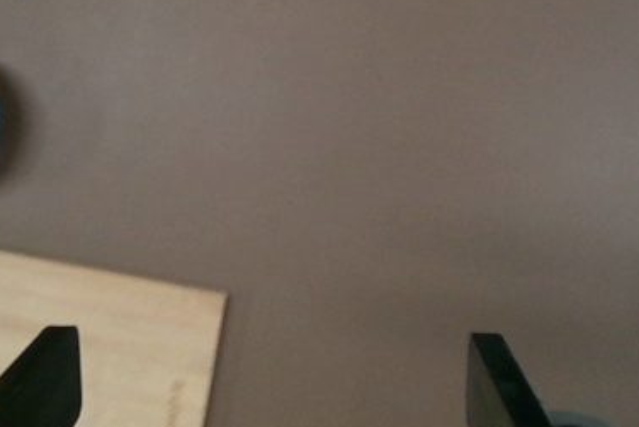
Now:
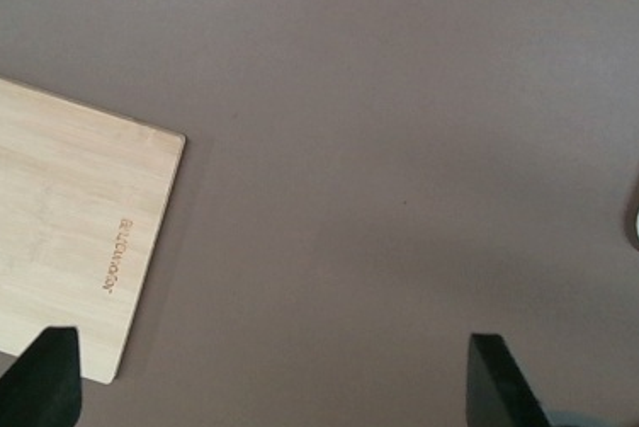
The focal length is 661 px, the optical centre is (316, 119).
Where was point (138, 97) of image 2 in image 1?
[178, 262]
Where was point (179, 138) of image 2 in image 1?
[221, 295]
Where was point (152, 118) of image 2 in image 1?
[192, 279]
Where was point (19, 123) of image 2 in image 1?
[69, 301]
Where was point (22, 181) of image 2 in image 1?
hidden
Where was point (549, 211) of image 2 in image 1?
[579, 318]
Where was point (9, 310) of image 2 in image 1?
out of view
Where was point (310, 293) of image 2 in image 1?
out of view
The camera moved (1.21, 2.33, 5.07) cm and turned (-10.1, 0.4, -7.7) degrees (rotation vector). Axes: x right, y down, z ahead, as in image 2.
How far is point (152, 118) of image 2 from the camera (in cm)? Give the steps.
Match in image 1: (192, 279)
Lens distortion: small
Without the rotation = (192, 279) rotated by (10.1, -0.4, 7.7) degrees = (178, 142)
Parallax in x = 178 - 152 = 26 px
Pixels from centre = 178 - 316 = -138 px
Depth = (focal length · move right - pixels from centre · move ahead) / parallax = (661 · 1.21 - (-138) · 5.07) / 26 = (799.81 - (-699.66)) / 26 = 1499.47 / 26 = 57.7 cm
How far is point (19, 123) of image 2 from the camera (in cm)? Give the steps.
Match in image 1: (69, 301)
Lens distortion: small
Without the rotation = (69, 301) rotated by (10.1, -0.4, 7.7) degrees = (57, 147)
Parallax in x = 57 - 19 = 38 px
Pixels from centre = 57 - 316 = -259 px
Depth = (focal length · move right - pixels from centre · move ahead) / parallax = (661 · 1.21 - (-259) · 5.07) / 38 = (799.81 - (-1313.13)) / 38 = 2112.94 / 38 = 55.6 cm
